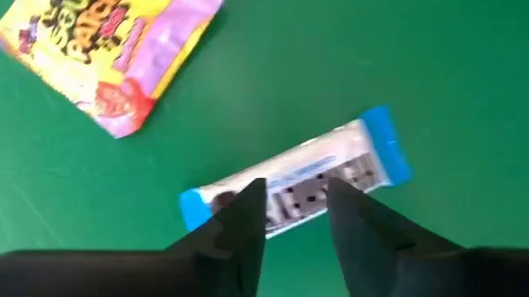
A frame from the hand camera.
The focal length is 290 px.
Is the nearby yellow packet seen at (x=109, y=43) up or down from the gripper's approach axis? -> Up.
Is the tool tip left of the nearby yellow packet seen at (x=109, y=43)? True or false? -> False.
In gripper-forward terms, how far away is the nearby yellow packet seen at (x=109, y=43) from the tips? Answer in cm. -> 3.9 cm.
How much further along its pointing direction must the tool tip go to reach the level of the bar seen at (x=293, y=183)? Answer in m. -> 0.010 m.
